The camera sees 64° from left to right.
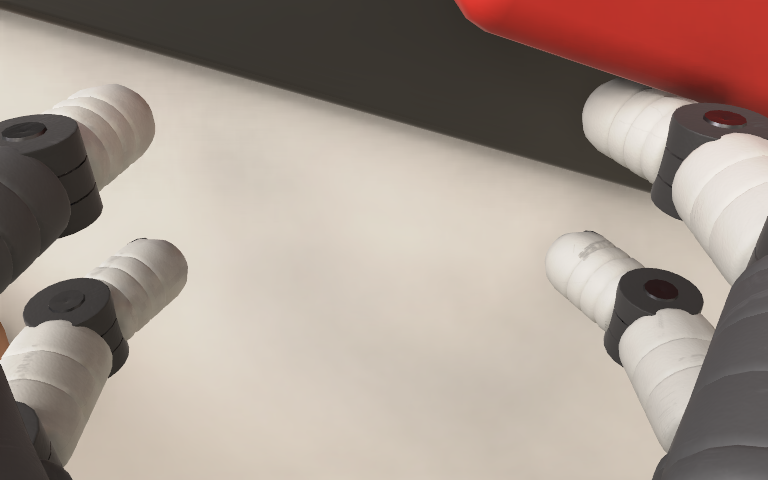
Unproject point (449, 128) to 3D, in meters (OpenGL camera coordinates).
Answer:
(0.018, 0.030, -0.166)

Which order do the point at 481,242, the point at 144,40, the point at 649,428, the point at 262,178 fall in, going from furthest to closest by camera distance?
the point at 649,428
the point at 481,242
the point at 262,178
the point at 144,40

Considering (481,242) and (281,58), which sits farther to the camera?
(481,242)

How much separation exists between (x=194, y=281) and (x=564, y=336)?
0.138 meters

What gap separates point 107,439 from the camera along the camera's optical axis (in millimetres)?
248

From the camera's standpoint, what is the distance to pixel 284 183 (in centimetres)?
18.6

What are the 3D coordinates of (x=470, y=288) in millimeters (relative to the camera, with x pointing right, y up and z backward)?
(31, -17, -216)

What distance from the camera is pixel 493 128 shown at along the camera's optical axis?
0.549ft

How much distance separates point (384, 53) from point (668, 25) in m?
0.071

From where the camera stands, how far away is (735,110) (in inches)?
4.17

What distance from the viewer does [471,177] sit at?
190mm

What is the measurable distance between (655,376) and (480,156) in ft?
0.305

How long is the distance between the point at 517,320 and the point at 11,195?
0.177 m

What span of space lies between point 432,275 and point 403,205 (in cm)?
3.1

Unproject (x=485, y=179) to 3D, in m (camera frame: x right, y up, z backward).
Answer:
(0.032, 0.019, -0.191)

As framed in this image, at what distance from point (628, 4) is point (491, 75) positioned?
0.062 m

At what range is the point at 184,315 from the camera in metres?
0.213

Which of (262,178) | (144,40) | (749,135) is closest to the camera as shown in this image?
(749,135)

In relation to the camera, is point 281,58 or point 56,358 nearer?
point 56,358

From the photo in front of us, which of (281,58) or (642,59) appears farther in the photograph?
(281,58)

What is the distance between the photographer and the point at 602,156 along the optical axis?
17.5 cm

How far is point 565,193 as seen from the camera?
0.196 metres

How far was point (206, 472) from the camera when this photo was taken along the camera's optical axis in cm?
26.6
